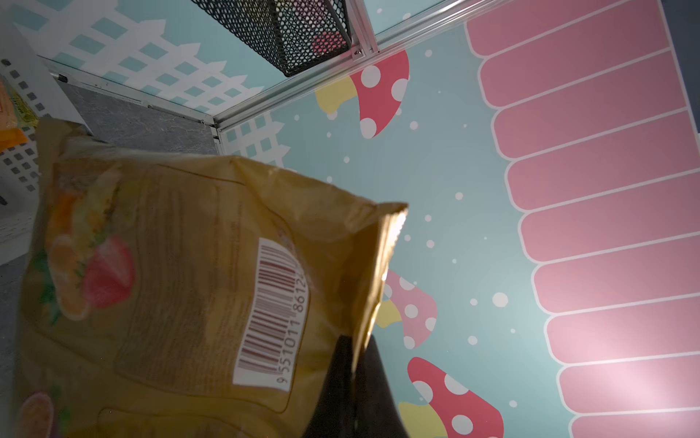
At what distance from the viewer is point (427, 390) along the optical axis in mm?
597

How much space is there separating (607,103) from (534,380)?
54.9 centimetres

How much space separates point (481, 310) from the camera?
55.2cm

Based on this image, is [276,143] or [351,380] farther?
[276,143]

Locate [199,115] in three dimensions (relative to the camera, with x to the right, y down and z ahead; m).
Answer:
(-0.385, -0.226, 0.611)

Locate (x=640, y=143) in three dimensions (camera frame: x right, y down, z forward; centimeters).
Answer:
(53.4, -11.9, 45.4)

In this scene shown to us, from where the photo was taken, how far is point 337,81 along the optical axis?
23.82 inches

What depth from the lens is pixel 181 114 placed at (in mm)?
555

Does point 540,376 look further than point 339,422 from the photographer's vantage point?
Yes

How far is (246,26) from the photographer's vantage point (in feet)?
0.689

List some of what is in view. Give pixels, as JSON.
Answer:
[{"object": "bag", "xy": [170, 285]}]

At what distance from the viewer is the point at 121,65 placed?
42.0cm

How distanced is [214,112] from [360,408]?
29.38 inches

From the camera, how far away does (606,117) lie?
466mm

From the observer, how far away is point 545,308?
1.697 ft

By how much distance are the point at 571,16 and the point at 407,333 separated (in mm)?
708

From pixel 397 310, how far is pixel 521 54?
1.925 ft
